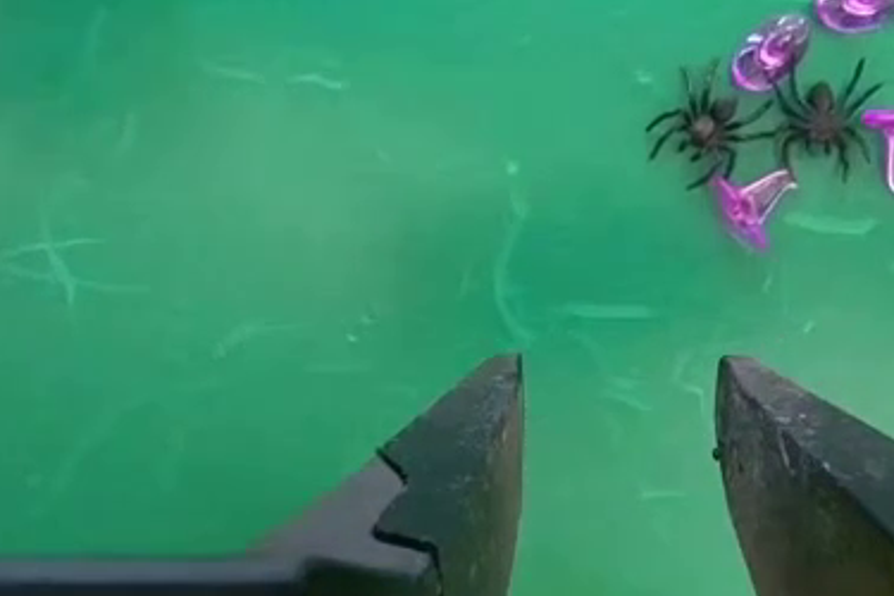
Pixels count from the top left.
### For someone opposite the camera, to bring the purple trinket at pixel (859, 1) closer to the small black plastic spider at pixel (704, 127), should I say move it to your left or right?
a) right
b) left
a

### Suppose the purple trinket at pixel (859, 1) was accidentally set down in the small black plastic spider at pixel (704, 127)'s spot. To return it, should it go right or left in this view?
a) left
b) right
b

